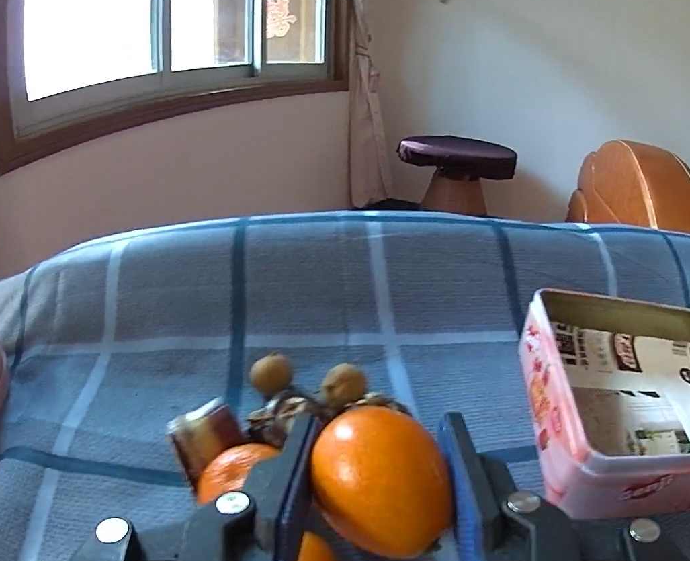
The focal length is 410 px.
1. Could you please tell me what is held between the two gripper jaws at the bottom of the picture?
An orange citrus fruit
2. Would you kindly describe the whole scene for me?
A gripper is working over a surface covered with a checked cloth, where there are some fruits, a small shiny packet or can, and an open pink box with printed sides. Behind it are a window with a wooden frame, a pale curtain, a stool with a dark padded top, and a rounded brown piece of furniture against a light wall.
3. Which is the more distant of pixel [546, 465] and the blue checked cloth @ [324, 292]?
the blue checked cloth @ [324, 292]
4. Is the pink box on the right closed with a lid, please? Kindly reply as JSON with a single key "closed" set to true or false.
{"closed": false}
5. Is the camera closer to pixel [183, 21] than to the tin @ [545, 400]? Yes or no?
no
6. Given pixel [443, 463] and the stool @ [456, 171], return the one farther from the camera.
the stool @ [456, 171]
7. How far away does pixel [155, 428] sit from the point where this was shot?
around 0.212 meters
